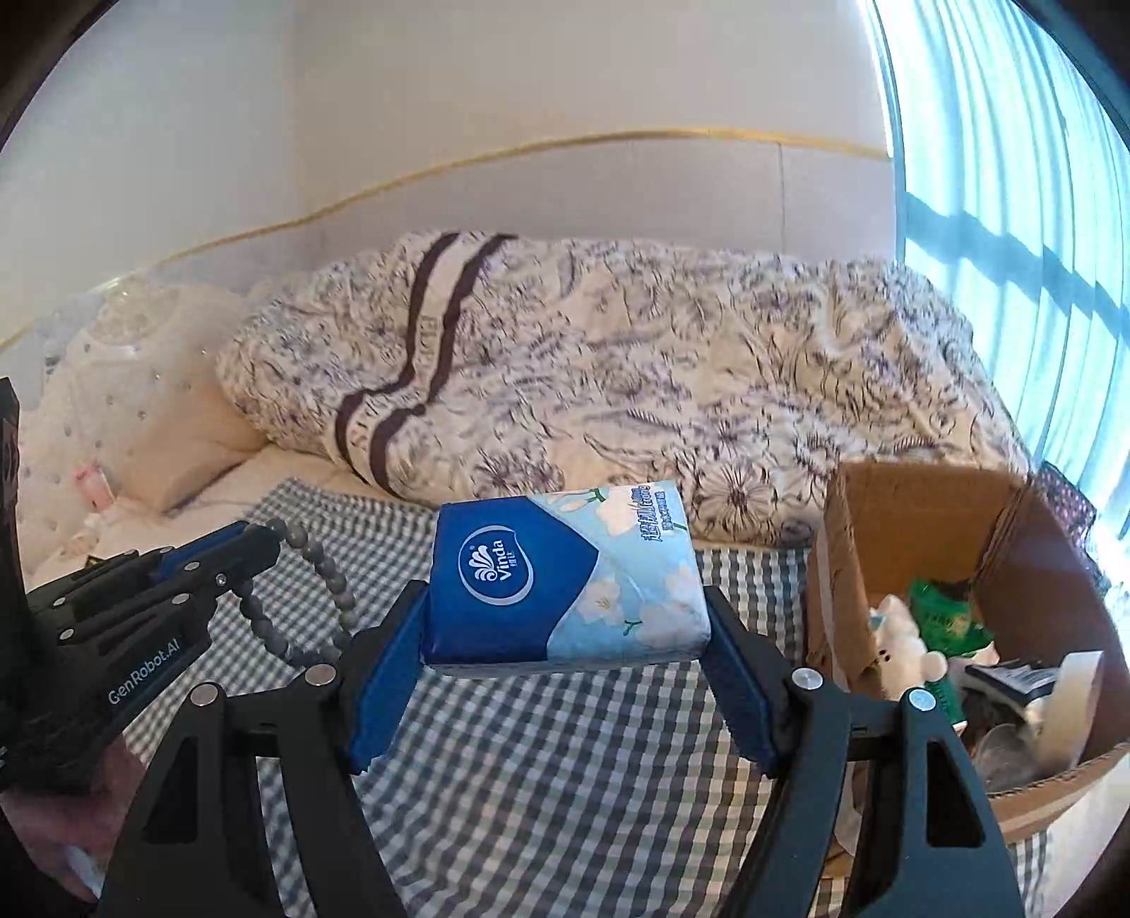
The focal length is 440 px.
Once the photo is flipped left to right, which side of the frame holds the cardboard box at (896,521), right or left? left
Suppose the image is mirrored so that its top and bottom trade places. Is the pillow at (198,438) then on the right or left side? left
